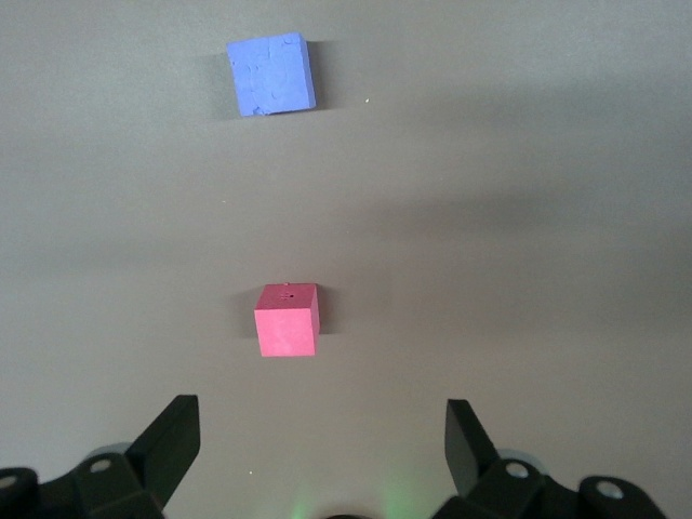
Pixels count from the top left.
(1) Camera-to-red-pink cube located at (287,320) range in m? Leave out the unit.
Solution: 0.442
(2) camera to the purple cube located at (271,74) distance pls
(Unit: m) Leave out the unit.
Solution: 0.349
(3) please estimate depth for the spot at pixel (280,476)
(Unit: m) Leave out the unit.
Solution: 0.610
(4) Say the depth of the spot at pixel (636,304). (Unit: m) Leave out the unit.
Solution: 0.490
